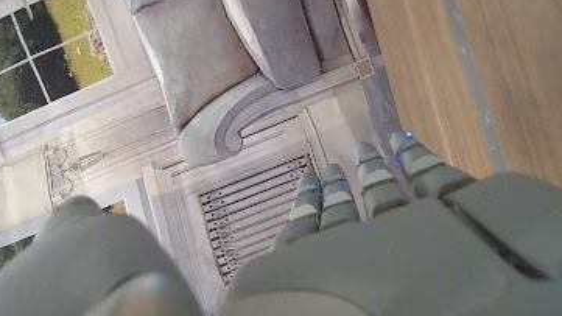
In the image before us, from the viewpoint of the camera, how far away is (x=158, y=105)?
0.567 metres

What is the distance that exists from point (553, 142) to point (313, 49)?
0.394 meters

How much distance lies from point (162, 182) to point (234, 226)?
13.2 cm

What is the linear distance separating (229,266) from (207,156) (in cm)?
15.8

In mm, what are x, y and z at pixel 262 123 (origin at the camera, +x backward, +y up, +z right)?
(-541, 51, -29)

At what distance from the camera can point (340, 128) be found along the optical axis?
527mm

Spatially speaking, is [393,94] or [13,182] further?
[13,182]

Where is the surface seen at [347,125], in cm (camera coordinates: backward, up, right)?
(-52.6, 4.7, 10.2)

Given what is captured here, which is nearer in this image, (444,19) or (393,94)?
(444,19)

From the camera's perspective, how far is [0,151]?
600mm

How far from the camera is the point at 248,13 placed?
534mm

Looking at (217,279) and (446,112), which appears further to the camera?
(217,279)

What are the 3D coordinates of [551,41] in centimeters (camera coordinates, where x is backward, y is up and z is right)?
(-15.9, 5.1, 12.7)

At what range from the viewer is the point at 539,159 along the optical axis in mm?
194

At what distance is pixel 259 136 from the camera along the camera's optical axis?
1.776 feet

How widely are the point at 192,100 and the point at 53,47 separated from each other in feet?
0.816

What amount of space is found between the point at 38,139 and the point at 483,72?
2.168ft

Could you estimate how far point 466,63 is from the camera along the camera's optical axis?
0.249m

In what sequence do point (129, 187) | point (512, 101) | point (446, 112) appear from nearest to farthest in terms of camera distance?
point (512, 101) < point (446, 112) < point (129, 187)

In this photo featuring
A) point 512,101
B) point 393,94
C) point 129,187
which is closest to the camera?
point 512,101

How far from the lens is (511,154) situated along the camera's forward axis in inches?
8.75

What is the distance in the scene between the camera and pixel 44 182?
1.917ft

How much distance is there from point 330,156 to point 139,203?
30.9 cm
